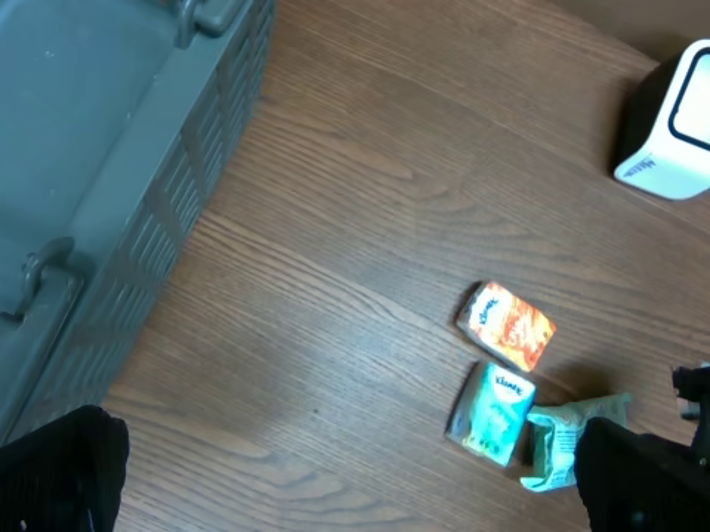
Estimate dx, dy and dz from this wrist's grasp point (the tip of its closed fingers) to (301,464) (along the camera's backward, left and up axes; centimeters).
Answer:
(-30.8, 4.3, -13.4)

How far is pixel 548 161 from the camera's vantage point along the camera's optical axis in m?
0.490

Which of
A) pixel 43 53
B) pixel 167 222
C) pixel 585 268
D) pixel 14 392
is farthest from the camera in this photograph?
pixel 585 268

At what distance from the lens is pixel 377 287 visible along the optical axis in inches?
17.27

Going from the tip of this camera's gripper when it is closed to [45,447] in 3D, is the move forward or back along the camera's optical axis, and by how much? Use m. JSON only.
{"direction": "back", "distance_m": 0.020}

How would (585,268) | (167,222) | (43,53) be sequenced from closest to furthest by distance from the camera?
(167,222), (43,53), (585,268)

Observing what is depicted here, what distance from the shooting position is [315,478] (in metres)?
0.403

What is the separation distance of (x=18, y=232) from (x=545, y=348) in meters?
0.466

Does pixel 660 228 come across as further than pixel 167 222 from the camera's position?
Yes

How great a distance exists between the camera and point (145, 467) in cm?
38.2

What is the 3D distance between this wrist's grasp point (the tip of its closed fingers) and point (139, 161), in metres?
0.166

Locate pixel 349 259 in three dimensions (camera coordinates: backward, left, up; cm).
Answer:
(-43.8, 0.5, 0.6)

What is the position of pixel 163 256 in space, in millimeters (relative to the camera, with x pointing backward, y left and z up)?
(-330, 132, 7)

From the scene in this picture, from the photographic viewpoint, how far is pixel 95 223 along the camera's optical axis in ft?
0.649

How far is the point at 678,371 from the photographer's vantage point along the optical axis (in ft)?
1.213

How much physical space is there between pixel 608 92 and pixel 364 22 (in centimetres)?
27.1

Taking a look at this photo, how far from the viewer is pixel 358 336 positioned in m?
0.429

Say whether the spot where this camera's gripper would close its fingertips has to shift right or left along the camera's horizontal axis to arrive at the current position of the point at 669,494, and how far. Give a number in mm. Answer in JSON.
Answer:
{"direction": "right", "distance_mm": 48}

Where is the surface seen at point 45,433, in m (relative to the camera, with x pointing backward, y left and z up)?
(-0.078, 0.051, -0.028)

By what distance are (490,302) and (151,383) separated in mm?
297

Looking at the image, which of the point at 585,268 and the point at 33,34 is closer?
the point at 33,34

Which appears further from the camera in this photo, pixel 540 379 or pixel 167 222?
pixel 540 379

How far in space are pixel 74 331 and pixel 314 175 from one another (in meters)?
0.277

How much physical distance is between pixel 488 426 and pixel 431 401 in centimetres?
5.3

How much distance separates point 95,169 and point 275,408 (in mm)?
248

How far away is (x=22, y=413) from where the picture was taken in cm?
17.6

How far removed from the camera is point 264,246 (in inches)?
16.79
